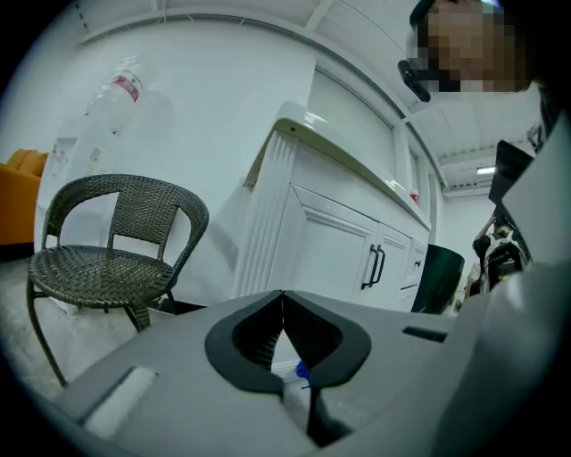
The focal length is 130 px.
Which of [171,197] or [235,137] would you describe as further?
[235,137]

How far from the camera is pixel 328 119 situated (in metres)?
1.05

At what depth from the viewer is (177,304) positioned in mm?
557

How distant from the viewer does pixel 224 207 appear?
652 millimetres

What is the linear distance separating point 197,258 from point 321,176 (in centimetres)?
67.7

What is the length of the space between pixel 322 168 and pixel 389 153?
2072 millimetres

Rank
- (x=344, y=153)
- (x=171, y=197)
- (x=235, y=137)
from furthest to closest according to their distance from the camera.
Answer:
(x=235, y=137) → (x=171, y=197) → (x=344, y=153)

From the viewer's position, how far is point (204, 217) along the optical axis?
14.93 inches

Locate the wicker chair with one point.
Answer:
[111,246]

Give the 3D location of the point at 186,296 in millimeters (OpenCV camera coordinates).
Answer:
(-520, 386, 583)

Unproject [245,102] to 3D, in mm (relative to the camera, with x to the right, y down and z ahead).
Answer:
(-242, -789, 667)

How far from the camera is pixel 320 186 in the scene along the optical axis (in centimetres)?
25.6

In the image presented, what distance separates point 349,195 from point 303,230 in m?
0.14

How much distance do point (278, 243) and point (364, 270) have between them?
26.5cm

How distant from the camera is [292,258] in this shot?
0.24 m

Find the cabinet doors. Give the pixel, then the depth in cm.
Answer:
[343, 250], 29.2 cm

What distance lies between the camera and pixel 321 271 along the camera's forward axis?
0.27 m

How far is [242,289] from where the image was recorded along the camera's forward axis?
0.664 ft

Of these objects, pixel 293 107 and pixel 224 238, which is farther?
pixel 224 238
